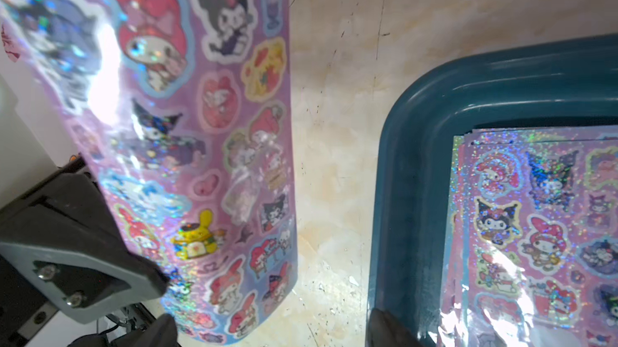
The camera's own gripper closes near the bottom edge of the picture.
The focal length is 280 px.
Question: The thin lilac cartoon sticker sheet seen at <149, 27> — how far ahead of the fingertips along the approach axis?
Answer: 12 mm

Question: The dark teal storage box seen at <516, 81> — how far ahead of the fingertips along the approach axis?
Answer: 105 mm

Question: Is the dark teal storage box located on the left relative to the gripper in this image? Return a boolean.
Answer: false

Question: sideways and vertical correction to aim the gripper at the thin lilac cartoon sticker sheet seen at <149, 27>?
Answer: left by 31 mm / up by 86 mm

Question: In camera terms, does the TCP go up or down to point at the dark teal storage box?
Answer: up

